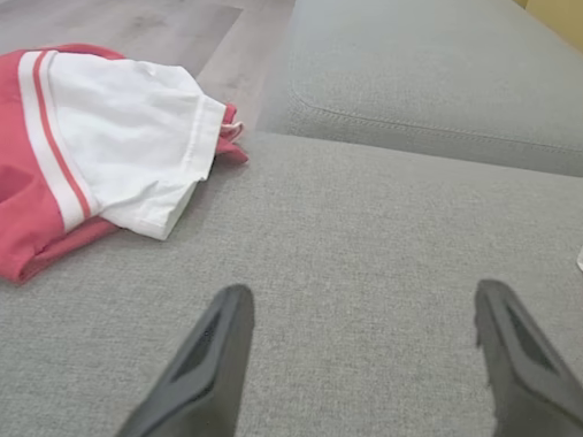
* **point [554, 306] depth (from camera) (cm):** 28.5
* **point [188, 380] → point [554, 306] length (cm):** 25.7
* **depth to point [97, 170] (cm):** 32.4
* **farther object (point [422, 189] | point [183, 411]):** point [422, 189]
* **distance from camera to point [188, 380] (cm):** 8.2
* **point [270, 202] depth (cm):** 35.5
